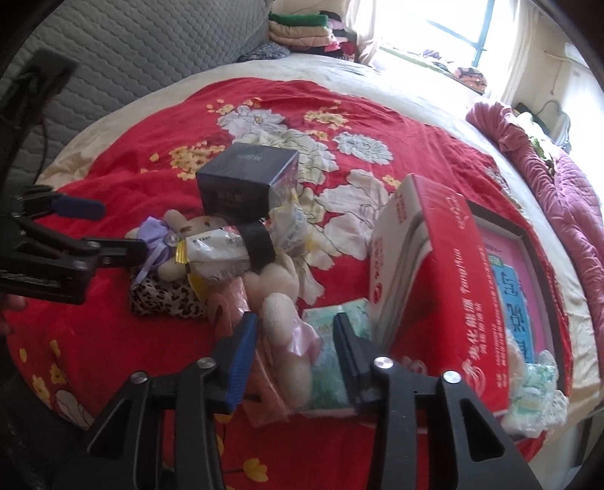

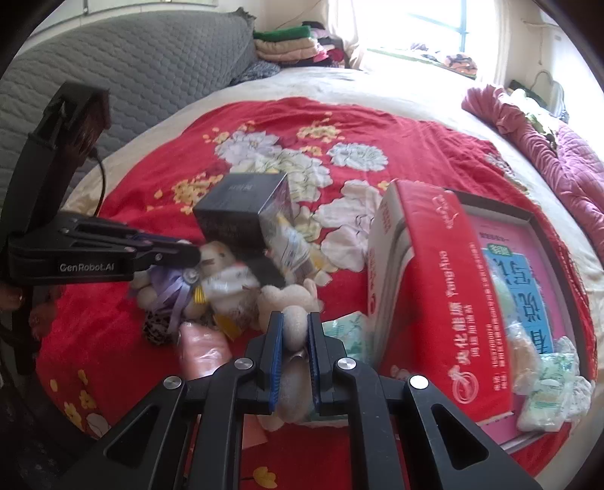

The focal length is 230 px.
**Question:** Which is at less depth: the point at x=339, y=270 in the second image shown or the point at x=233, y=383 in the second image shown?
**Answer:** point at x=233, y=383 in the second image shown

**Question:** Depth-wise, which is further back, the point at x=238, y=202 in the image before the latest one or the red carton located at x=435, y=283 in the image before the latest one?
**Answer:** point at x=238, y=202 in the image before the latest one

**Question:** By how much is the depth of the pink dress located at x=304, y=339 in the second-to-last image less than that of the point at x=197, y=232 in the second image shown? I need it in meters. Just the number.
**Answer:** 0.152

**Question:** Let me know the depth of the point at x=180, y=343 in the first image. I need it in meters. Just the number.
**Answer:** 0.152

